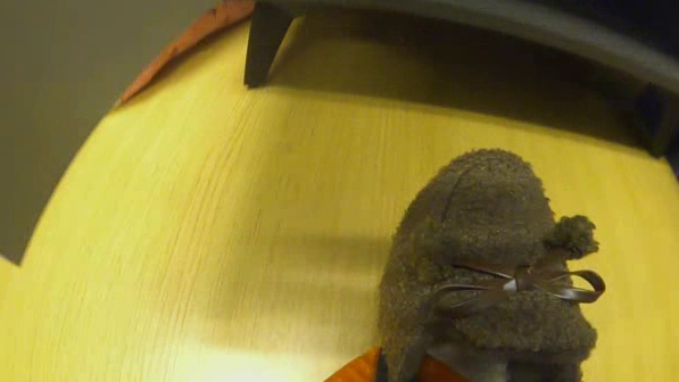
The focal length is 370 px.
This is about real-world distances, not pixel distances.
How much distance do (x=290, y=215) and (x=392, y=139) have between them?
4.32 inches

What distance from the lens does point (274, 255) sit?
0.23m

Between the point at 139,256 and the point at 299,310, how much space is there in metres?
0.12

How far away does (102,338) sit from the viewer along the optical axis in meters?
0.18

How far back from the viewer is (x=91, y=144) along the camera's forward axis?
0.942 feet

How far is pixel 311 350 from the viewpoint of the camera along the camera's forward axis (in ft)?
0.62

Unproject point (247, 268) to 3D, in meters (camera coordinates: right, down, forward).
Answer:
(-0.059, 0.054, 0.220)

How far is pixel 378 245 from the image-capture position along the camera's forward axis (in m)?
0.23

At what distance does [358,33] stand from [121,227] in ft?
1.09

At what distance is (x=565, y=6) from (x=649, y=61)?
9.7 centimetres

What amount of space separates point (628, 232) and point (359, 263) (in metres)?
0.23

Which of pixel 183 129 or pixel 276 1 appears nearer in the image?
pixel 276 1

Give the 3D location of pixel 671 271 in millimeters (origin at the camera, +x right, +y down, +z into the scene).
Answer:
(294, 80, 217)

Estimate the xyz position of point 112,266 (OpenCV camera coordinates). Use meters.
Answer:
(-0.163, 0.056, 0.216)

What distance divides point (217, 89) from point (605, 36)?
0.35m

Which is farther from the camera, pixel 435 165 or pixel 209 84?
pixel 209 84

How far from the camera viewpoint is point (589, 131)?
311mm

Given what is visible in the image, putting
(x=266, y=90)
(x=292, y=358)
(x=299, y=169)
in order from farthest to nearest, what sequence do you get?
(x=266, y=90) > (x=299, y=169) > (x=292, y=358)

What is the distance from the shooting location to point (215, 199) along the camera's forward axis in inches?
9.84

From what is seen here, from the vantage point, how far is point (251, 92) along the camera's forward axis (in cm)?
31.9

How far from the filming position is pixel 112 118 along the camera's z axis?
1.002 ft

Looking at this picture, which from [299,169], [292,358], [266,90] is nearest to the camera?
[292,358]
